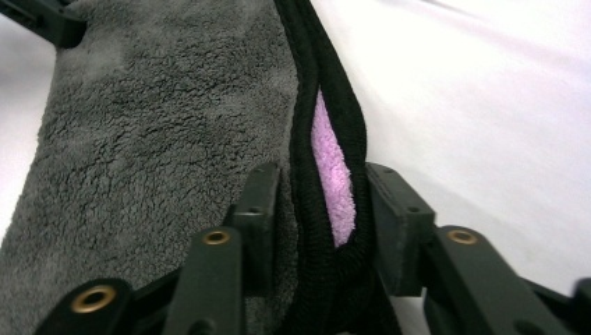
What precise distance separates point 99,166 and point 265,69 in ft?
0.274

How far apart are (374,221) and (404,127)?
64 mm

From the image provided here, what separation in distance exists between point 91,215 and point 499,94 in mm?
176

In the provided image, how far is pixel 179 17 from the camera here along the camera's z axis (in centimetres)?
17.7

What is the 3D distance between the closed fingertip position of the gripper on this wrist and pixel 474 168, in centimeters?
6.4

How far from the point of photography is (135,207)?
0.360 feet

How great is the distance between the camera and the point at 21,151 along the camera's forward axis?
0.177m

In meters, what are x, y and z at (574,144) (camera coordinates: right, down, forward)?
(0.109, -0.009, 0.117)

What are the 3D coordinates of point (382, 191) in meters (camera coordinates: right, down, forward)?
(0.024, 0.006, 0.082)

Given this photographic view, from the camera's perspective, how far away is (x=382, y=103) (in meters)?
0.143

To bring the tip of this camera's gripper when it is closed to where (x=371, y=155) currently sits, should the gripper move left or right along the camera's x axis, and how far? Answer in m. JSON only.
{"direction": "right", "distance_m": 0.025}

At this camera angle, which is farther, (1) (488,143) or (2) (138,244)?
(1) (488,143)

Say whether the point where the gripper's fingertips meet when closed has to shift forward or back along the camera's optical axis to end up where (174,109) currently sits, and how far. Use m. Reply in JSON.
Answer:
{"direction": "forward", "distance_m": 0.026}

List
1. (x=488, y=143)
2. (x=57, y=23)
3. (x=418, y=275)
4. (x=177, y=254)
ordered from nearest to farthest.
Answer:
(x=418, y=275), (x=177, y=254), (x=488, y=143), (x=57, y=23)

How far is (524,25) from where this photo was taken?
14.9 centimetres

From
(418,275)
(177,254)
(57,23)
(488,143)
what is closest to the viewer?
(418,275)

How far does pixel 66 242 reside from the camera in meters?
0.105

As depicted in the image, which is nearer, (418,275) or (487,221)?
(418,275)

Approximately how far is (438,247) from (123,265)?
94mm

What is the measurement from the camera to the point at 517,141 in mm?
122

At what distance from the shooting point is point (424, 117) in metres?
0.135

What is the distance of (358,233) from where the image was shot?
0.285 ft

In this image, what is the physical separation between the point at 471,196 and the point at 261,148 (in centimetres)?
8.2

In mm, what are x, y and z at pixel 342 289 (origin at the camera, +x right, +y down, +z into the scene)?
(13, 34, 84)

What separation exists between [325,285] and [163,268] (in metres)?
0.052

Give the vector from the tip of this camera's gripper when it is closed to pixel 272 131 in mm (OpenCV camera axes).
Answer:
(-17, -22, 3)
